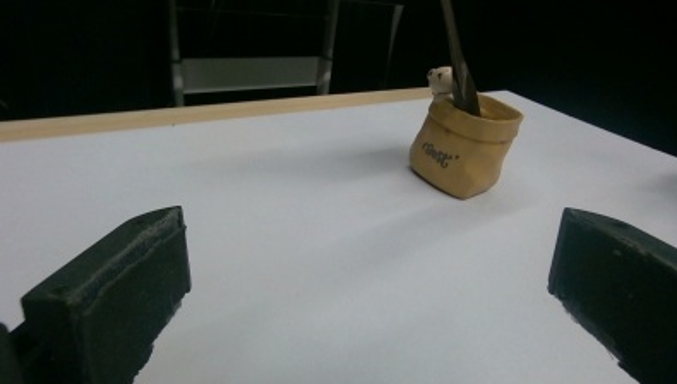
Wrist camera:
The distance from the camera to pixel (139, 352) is 68 millimetres.
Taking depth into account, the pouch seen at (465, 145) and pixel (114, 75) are 1297 millimetres apart.
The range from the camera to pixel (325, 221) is 285 millimetres.
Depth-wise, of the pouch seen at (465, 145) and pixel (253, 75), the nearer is the pouch seen at (465, 145).
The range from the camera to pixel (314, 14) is 1864 millimetres.
